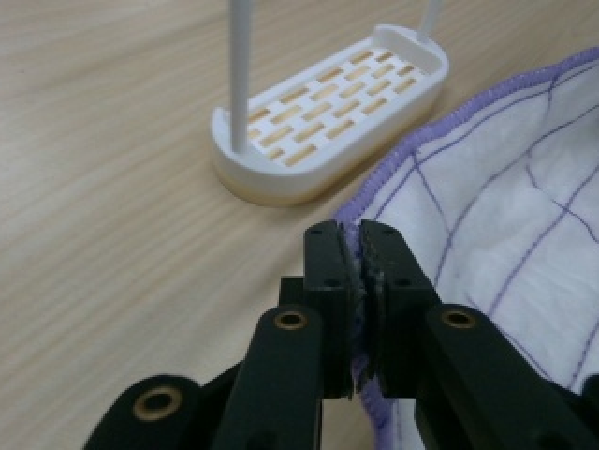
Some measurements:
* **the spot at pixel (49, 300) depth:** 16.8 cm
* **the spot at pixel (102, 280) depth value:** 17.5 cm
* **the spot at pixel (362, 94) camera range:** 24.3 cm
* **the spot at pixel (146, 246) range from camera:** 18.6 cm
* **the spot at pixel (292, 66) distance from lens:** 27.3 cm
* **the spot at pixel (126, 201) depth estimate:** 19.9 cm
